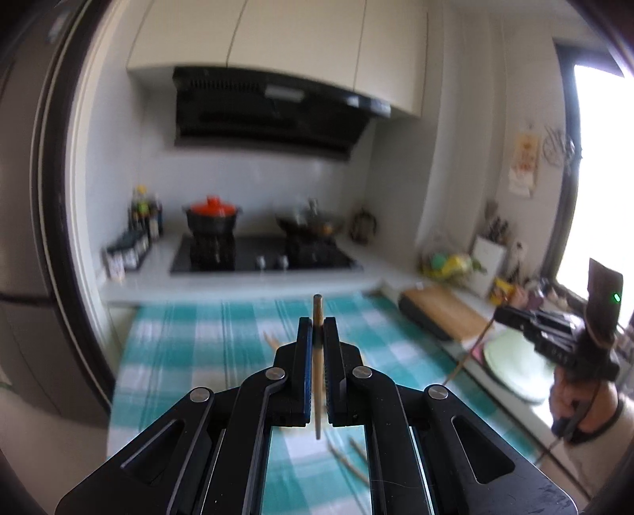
> in the picture how much farther away pixel 449,212 is than pixel 136,340
(Unit: millimeters)
562 mm.
> Which would the camera see as farther away: pixel 480,276 or pixel 260,211?
Pixel 260,211.
> Could you estimate how far pixel 478,95 is from the camera? (Unit: millimeters)
765 mm.
> For this image, is the camera closer to pixel 222,388 or not, when compared with pixel 438,325? Answer yes or no.
Yes.
> How far does pixel 480,276 sit from pixel 449,212? (Unit: millimeters)
342 mm.
